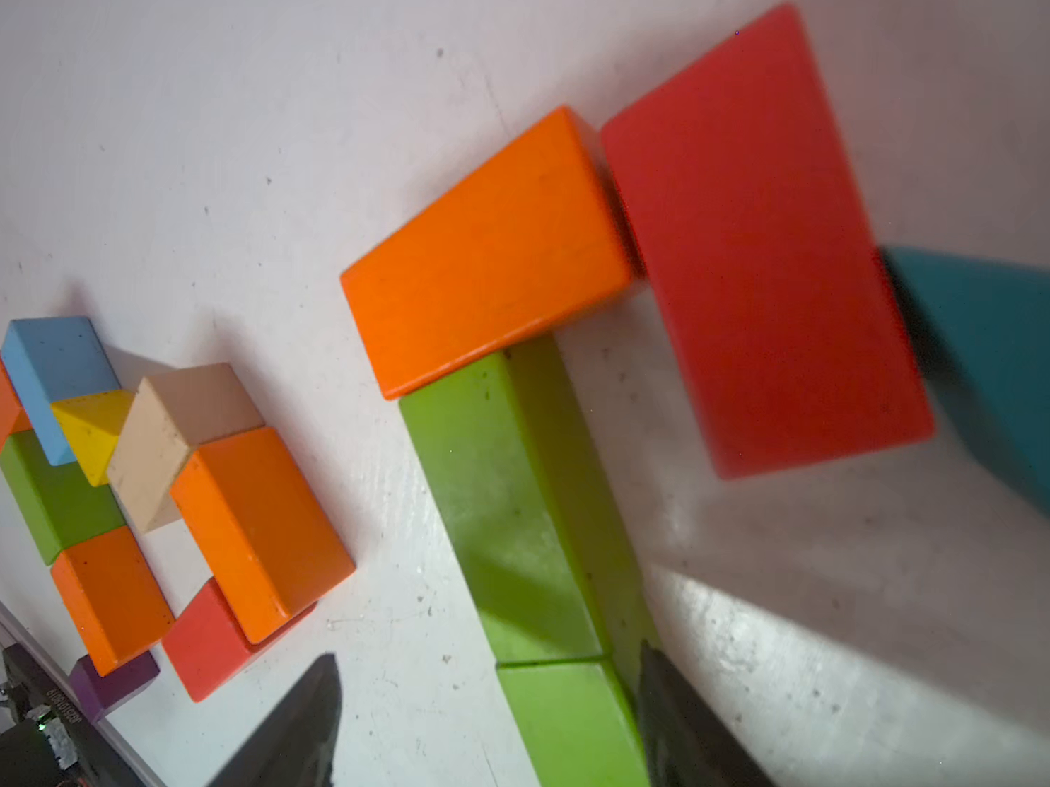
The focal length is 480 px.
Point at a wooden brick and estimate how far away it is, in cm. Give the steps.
Position in the image: (269, 542)
Edges: (210, 443), (305, 608)
Span in pixels = sqrt((305 - 210)^2 + (608 - 443)^2) = 190 px
Real span: about 6.1 cm
Distance = focal length * real span / span in pixels = 480 * 6.1 / 190 = 15.4 cm
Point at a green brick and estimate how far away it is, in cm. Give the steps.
Position in the image: (71, 510)
Edges: (31, 431), (84, 540)
Span in pixels = sqrt((84 - 31)^2 + (540 - 431)^2) = 121 px
Real span: about 6.0 cm
Distance = focal length * real span / span in pixels = 480 * 6.0 / 121 = 23.8 cm
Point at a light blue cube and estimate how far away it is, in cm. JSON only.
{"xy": [52, 353], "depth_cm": 22.0}
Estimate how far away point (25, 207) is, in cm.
24.7
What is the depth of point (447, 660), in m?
0.165
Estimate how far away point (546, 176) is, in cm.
8.5
